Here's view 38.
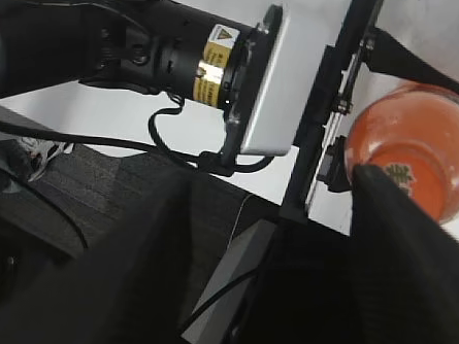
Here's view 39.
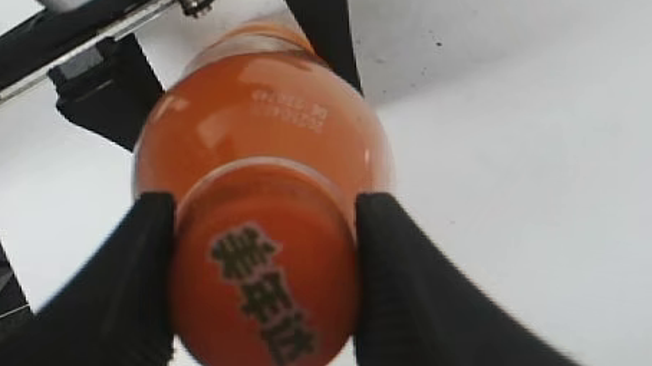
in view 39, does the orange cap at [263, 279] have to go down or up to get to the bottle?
up
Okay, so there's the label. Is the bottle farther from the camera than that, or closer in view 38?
closer
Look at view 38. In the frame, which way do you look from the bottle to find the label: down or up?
up
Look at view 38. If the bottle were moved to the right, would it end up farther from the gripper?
yes
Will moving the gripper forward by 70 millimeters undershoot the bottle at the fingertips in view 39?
no
